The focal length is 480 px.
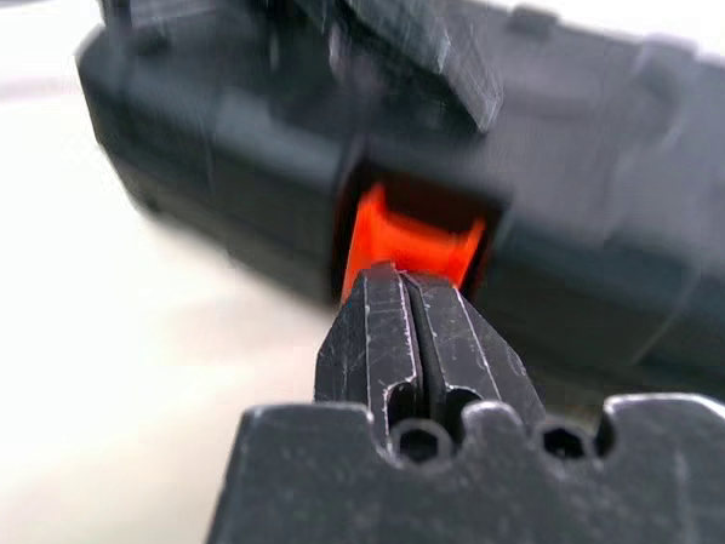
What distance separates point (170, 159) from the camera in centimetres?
13.2

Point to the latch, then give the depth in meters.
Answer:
(415, 239), 0.103 meters

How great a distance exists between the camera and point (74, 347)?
0.461 feet

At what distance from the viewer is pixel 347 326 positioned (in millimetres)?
73

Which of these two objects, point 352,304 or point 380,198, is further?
point 380,198

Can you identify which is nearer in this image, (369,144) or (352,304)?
(352,304)

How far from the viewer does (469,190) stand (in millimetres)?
101

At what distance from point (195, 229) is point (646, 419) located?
148 mm

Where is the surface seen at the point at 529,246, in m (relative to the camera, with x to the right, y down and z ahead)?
(0.036, -0.005, 0.102)

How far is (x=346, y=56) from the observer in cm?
13.4

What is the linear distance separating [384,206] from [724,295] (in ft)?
0.24

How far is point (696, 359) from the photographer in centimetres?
10.2

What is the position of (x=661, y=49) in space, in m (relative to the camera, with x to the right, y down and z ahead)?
(0.095, -0.071, 0.149)

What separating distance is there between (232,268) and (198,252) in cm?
1.4

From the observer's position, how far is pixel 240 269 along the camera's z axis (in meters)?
0.16

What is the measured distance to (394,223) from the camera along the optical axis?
0.11m

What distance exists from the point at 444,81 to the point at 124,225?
0.12 m
